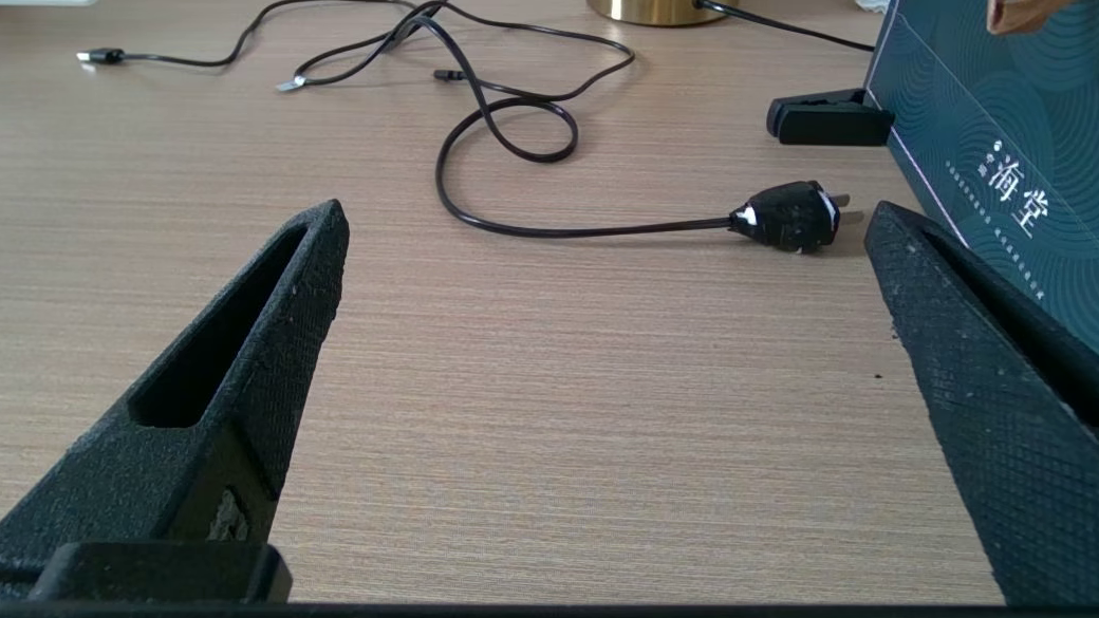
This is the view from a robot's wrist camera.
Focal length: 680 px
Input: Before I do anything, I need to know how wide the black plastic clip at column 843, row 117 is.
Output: 2.8 centimetres.
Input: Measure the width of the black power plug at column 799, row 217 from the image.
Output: 2.9 centimetres.
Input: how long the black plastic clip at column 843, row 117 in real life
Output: 6.6 centimetres.
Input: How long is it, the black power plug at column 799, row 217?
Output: 4.8 centimetres.
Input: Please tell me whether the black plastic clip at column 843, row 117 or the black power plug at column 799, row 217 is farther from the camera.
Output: The black plastic clip.
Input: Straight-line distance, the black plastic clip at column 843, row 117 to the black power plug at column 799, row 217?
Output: 10.1 centimetres.
